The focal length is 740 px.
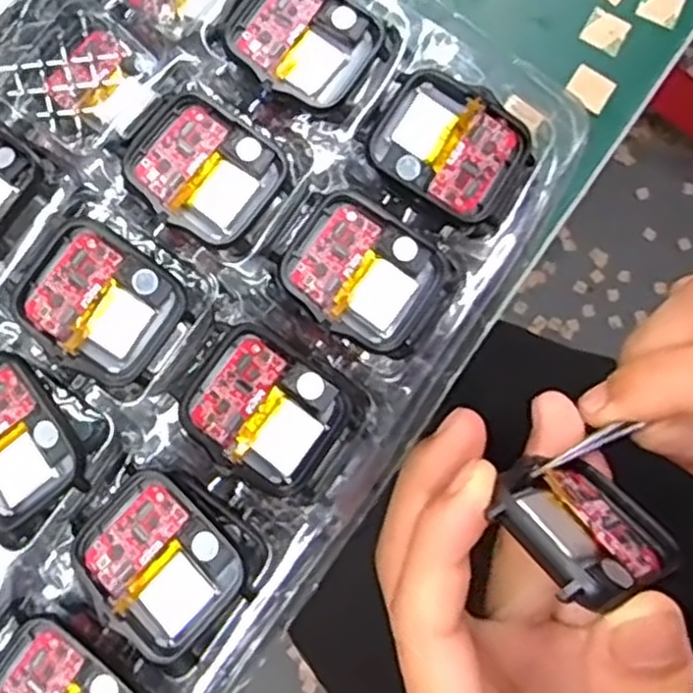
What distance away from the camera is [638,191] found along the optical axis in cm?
111.0

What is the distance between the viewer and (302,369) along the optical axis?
21.7 cm

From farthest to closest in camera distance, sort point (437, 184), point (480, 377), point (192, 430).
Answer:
point (480, 377) → point (437, 184) → point (192, 430)

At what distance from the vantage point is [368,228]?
8.82 inches

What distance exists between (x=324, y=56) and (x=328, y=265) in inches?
2.58

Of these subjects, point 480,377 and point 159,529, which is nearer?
point 159,529

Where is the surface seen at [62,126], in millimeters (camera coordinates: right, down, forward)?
(-88, -68, 213)

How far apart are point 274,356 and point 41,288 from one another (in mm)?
70

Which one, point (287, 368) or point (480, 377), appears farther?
point (480, 377)

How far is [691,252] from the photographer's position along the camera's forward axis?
1.121m

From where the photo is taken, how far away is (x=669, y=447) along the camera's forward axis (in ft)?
0.742

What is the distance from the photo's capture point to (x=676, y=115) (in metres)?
1.020

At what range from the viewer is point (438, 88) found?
0.750 ft

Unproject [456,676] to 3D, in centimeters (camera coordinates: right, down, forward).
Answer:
(2.5, 7.9, 20.1)

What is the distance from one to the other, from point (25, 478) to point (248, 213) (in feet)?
0.332

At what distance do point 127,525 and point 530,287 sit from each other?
0.920 meters

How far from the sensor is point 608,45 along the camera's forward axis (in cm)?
29.3

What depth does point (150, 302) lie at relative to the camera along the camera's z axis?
0.683 ft

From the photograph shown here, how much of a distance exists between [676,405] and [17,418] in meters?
0.176

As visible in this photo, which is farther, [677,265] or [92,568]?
[677,265]

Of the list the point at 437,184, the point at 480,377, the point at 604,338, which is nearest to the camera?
the point at 437,184

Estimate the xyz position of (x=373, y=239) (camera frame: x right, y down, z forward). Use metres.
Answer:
(0.007, -0.033, 0.225)

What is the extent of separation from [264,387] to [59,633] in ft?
0.285
